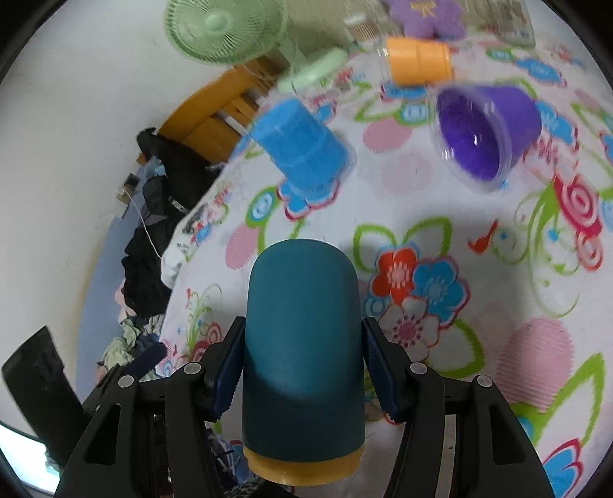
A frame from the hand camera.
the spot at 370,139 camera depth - 0.211 meters.
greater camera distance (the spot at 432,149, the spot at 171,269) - The spot at 171,269.
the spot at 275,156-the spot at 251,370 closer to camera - The spot at 251,370.
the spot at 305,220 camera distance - 0.219 meters.
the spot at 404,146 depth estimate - 0.184 meters.
